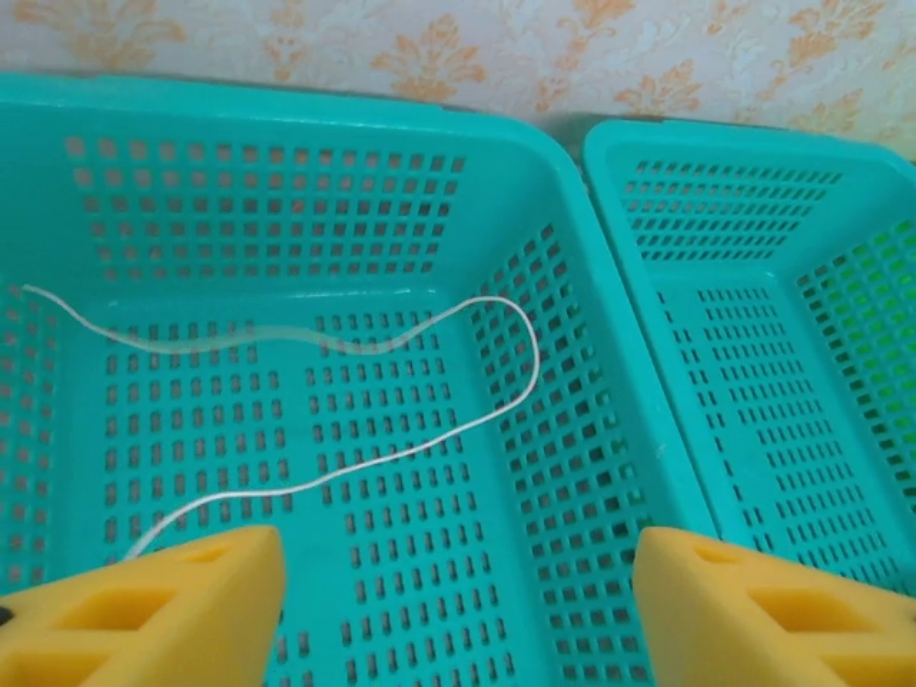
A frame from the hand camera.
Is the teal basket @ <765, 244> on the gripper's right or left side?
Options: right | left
right

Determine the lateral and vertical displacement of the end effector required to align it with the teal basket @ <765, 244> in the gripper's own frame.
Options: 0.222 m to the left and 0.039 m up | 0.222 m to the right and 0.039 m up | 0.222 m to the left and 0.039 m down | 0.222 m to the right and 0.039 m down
0.222 m to the right and 0.039 m down

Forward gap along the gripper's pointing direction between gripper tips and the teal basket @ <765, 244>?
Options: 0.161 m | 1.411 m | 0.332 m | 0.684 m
0.332 m

